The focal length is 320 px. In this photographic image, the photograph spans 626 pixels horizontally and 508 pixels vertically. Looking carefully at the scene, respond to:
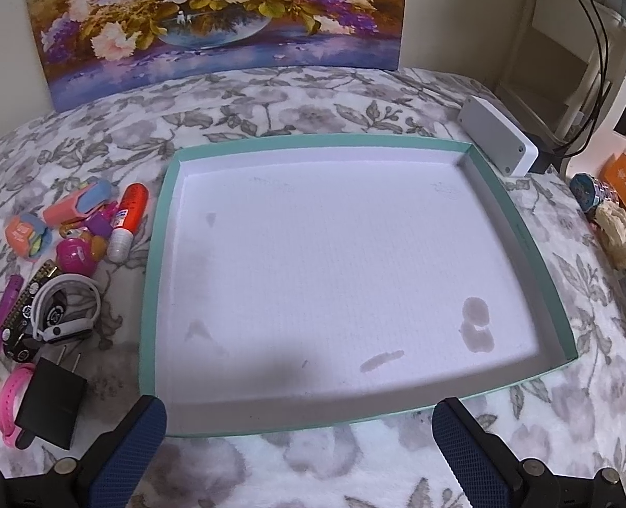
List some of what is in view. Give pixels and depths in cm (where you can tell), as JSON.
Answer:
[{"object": "white box", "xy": [497, 135], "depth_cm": 31.5}, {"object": "shallow teal tray", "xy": [166, 208], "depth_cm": 23.2}, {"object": "flower painting", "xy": [213, 5]}]

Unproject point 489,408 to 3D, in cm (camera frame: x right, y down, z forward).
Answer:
(12.2, 9.9, 17.5)

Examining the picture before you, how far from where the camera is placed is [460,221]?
0.266 meters

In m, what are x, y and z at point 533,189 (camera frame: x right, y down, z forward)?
(0.265, -0.088, 0.316)

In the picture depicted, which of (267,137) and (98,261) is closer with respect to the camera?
(98,261)

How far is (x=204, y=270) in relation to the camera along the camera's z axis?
223 mm

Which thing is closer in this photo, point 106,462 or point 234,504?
point 106,462

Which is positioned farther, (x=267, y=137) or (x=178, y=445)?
(x=267, y=137)

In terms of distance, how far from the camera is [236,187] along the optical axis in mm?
272

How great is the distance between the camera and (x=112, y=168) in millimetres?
292

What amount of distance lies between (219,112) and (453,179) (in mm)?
268

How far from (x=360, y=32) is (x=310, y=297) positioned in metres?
0.426

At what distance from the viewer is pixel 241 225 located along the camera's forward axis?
9.74 inches

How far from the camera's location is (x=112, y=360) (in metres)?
0.181

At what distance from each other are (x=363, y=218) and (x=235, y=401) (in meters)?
0.169

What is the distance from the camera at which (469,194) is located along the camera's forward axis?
0.288 meters

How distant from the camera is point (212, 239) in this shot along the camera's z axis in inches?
9.40

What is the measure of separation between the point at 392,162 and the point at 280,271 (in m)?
0.166
